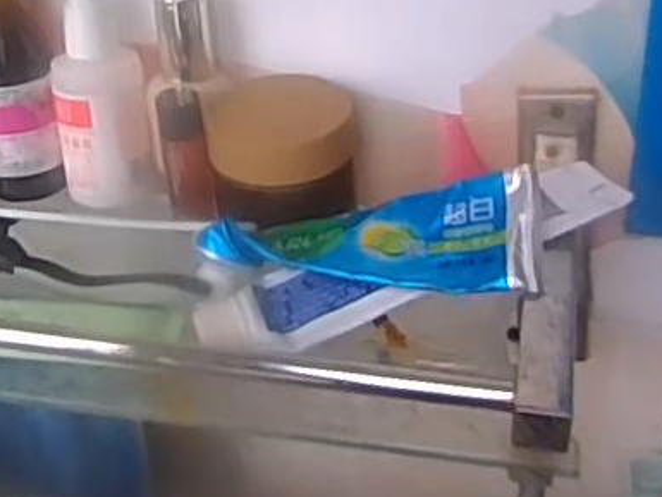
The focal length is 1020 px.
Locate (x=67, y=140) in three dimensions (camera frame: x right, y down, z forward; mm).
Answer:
(-132, -54, 506)

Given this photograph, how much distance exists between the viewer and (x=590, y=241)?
529 millimetres

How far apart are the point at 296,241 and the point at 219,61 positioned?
0.115 meters

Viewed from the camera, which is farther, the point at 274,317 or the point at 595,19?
the point at 595,19

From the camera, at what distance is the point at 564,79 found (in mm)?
479

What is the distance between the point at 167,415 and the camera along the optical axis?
41.0cm

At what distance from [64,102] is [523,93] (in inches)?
8.77

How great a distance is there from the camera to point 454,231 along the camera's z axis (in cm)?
41.8

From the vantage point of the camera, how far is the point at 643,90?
470 millimetres

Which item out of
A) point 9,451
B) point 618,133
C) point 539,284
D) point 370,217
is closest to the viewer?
point 539,284

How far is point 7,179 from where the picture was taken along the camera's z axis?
52.4 cm

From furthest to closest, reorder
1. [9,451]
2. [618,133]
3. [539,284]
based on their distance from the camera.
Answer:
[9,451], [618,133], [539,284]

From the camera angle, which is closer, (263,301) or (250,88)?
(263,301)

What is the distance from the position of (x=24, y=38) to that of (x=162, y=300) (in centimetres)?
15.7

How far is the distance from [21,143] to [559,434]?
0.303 metres

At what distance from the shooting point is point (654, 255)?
516 millimetres

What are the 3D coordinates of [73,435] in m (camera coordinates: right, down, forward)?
(-0.147, 0.107, 0.583)

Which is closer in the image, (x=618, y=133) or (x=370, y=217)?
(x=370, y=217)

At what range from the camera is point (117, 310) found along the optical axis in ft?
1.450

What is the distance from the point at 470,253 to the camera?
41.0 centimetres

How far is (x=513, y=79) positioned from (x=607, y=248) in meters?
0.103

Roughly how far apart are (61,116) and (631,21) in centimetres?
27.4

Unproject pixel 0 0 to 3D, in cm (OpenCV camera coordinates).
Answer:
(-16.0, -12.0, 48.7)
